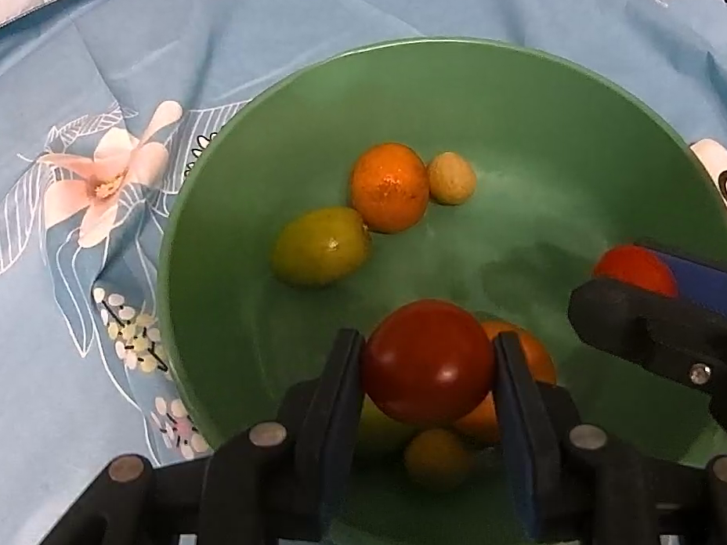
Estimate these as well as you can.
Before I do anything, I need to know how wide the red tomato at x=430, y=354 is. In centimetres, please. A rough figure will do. 3 cm, roughly.
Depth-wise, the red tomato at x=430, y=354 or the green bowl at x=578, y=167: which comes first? It looks like the red tomato is nearer.
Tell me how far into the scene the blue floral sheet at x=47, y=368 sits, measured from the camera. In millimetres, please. Maybe 181 mm.
